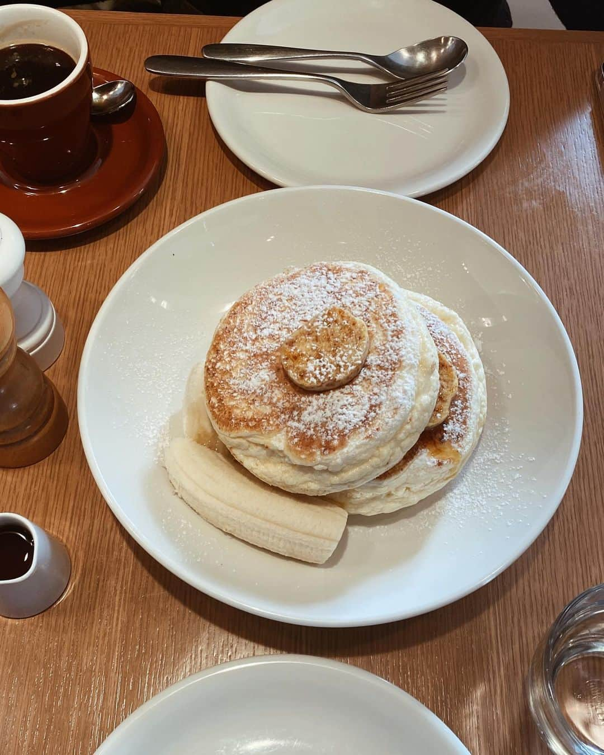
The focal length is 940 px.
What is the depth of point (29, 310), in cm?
51.9
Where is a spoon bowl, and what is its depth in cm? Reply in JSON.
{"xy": [424, 57], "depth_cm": 62.8}
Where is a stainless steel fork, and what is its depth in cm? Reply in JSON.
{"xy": [349, 89], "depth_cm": 61.8}
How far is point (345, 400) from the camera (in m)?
0.455
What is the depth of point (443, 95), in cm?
62.5
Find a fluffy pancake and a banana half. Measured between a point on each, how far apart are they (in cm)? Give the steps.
Fluffy pancake: at (327, 416), depth ≈ 45.4 cm
Banana half: at (245, 491), depth ≈ 46.5 cm
Gap in the image plane ≈ 5.5 cm
Depth gap = 46.5 - 45.4 = 1.1 cm
Total distance = √(gap in the image plane² + depth gap²) = √(5.5² + 1.1²) = 5.6 cm
